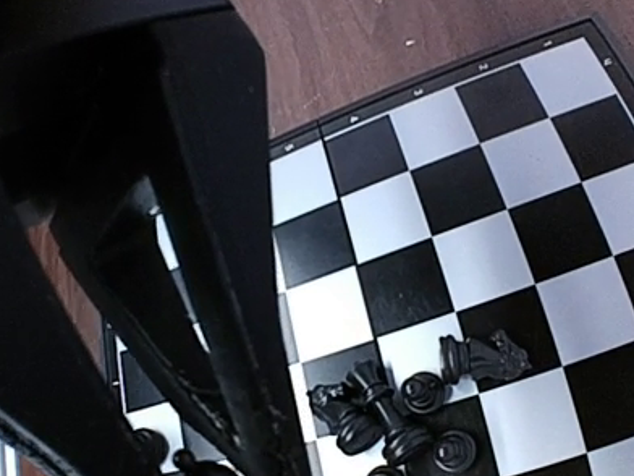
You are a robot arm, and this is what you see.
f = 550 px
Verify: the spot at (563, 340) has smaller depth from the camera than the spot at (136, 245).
no
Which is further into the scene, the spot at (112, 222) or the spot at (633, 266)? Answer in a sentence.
Measured from the camera, the farther of the spot at (112, 222) and the spot at (633, 266) is the spot at (633, 266).
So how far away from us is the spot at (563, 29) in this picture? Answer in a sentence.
The camera's distance to the spot at (563, 29) comes out to 220 millimeters.
